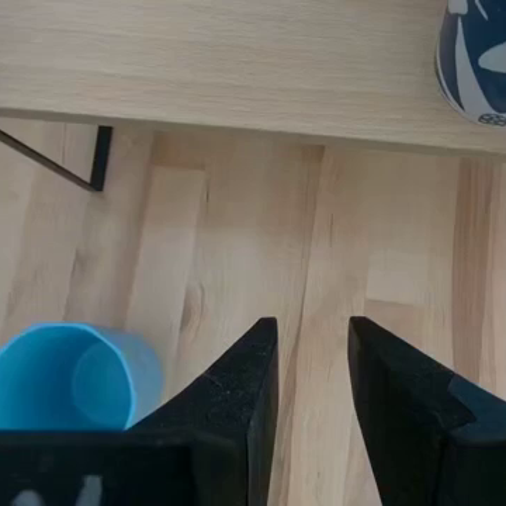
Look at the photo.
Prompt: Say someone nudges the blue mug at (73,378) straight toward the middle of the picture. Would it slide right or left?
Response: Right.

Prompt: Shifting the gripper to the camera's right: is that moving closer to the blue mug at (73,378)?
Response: No.

